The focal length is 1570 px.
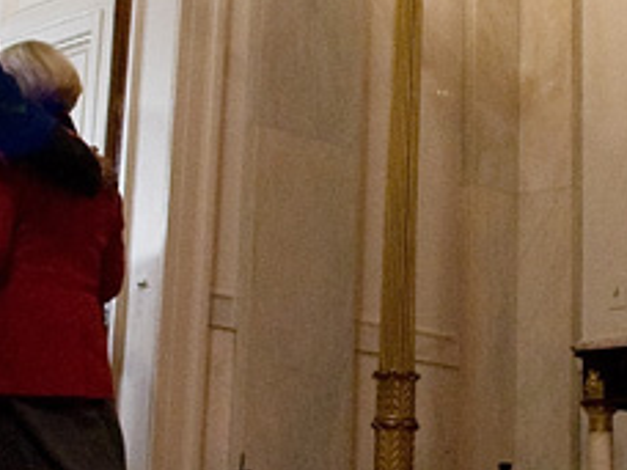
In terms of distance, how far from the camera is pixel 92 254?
3380 millimetres

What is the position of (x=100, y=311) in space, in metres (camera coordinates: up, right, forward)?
(-0.17, -0.46, 3.40)

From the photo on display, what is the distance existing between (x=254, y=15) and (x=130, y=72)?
403mm

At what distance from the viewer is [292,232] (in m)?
4.62

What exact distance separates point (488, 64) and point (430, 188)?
500mm

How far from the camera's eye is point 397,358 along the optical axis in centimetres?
433

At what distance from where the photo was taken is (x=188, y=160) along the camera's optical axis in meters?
4.40

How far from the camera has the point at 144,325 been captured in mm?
4285

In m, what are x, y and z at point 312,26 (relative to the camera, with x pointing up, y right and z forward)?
(0.63, -0.01, 4.79)

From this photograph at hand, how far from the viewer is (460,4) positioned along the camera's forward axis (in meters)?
5.28

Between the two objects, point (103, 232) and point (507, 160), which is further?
point (507, 160)

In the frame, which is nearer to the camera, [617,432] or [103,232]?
[103,232]

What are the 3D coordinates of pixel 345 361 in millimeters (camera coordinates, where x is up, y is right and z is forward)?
(-378, 94, 4696)

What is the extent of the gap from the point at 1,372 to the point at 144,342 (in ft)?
3.57

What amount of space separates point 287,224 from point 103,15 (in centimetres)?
84

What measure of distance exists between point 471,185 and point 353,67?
572 millimetres

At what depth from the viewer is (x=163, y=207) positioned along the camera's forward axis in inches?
171

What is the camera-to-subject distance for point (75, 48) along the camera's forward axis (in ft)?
15.6

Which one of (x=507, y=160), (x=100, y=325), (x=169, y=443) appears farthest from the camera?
(x=507, y=160)

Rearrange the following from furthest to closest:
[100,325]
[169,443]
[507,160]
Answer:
[507,160]
[169,443]
[100,325]

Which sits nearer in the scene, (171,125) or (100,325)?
(100,325)

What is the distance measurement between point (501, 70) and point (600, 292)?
2.74 ft

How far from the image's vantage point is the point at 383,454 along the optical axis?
168 inches
